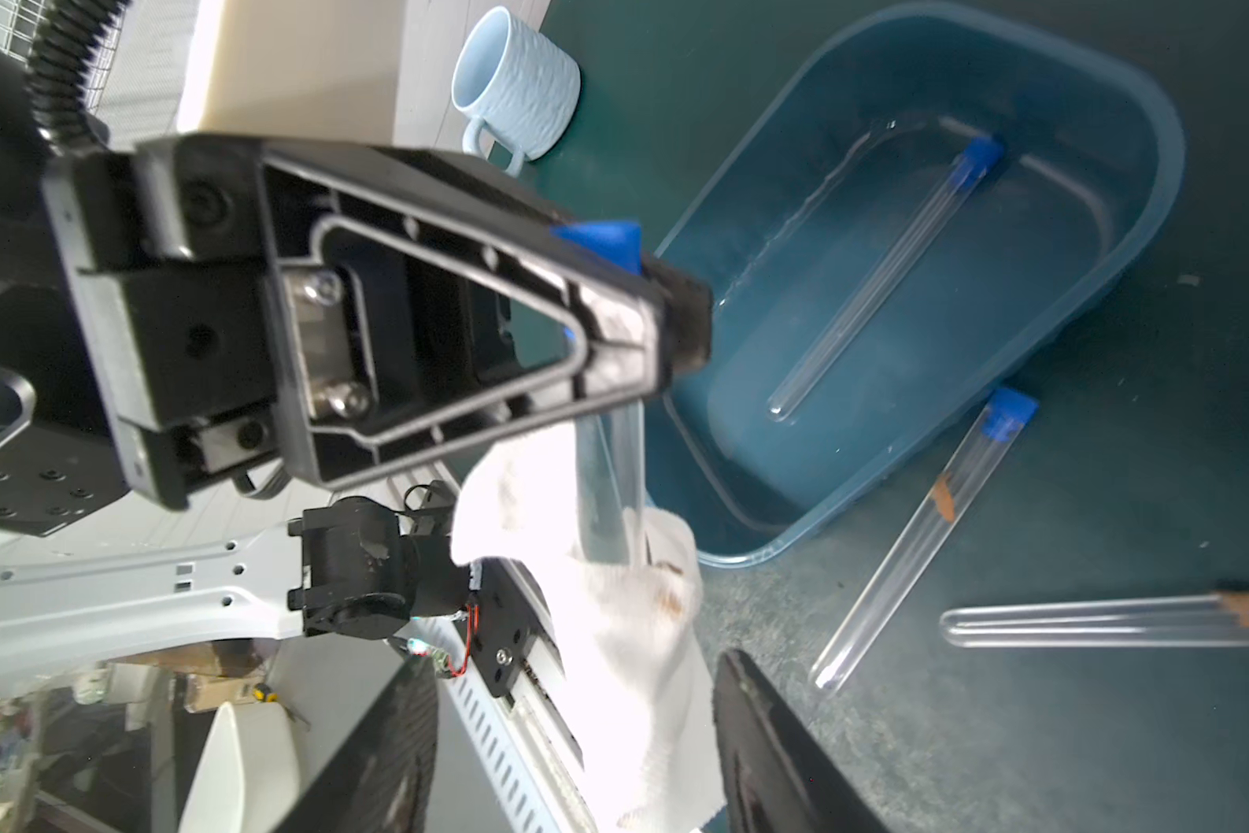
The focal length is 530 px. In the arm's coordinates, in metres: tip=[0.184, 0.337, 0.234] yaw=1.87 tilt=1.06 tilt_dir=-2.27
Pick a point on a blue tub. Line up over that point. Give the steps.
Blue tub: at (935, 75)
Where the gripper would land: (914, 638)
Offset right in the image ≈ 0.065 m
Offset up in the image ≈ 0.241 m
Image right, in the arm's axes = (cos(yaw), sin(yaw)) = (cos(1.87), sin(1.87)) = (-0.295, 0.956)
Image up, in the arm's axes = (-sin(yaw), cos(yaw)) = (-0.956, -0.295)
Move = offset right × image right + offset up × image up = 0.065 × (-0.295, 0.956) + 0.241 × (-0.956, -0.295) = (-0.250, -0.009) m
New position = tip + move = (0.184, 0.337) + (-0.250, -0.009) = (-0.066, 0.328) m
Distance to move = √((-0.250)² + (-0.009)²) = 0.250 m
Already lined up (within 0.02 m)? 0.250 ≥ 0.02, so no
